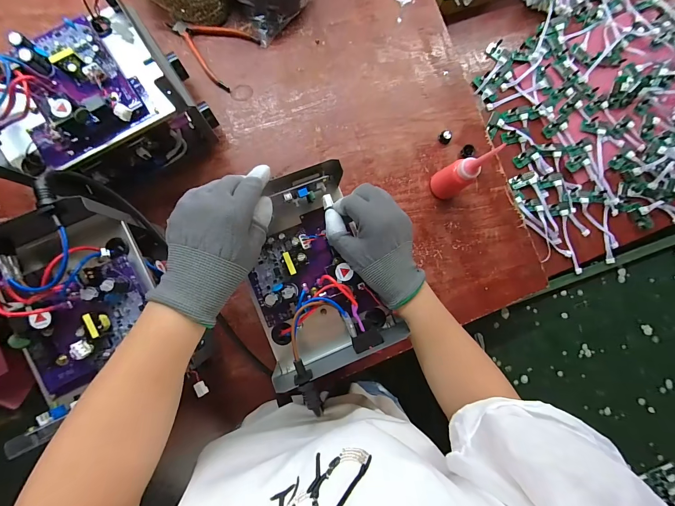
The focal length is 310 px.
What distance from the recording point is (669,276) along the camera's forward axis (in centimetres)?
67.1

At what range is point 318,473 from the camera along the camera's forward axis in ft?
0.80

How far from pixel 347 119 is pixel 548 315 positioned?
22.43 inches

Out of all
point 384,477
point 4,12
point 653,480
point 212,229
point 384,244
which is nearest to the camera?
point 384,477

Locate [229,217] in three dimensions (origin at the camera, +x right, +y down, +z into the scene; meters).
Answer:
(-0.092, -0.031, 0.266)

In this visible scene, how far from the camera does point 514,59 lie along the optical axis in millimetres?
658

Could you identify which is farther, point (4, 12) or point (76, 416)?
point (4, 12)

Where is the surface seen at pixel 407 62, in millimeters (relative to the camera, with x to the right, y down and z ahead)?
(124, -338, 552)

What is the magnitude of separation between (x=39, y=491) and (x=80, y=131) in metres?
0.35

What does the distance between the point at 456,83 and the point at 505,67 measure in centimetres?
19.2

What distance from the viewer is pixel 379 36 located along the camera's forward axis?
551 millimetres

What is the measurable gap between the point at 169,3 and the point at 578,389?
3.373 feet

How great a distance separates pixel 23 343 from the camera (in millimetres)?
325

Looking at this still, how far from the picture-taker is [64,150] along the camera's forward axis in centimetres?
37.7

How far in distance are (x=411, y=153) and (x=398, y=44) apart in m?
0.20

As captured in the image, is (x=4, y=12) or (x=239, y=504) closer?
(x=239, y=504)

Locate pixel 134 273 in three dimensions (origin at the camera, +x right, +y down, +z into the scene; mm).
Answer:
(-233, 23, 357)

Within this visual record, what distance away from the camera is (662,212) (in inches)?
25.67

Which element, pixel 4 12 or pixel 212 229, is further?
pixel 4 12

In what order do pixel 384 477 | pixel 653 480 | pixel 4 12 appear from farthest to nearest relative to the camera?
pixel 653 480
pixel 4 12
pixel 384 477

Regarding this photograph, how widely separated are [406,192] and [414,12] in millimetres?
327

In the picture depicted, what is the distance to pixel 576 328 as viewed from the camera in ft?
2.16

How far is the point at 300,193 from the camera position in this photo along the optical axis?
0.33 m
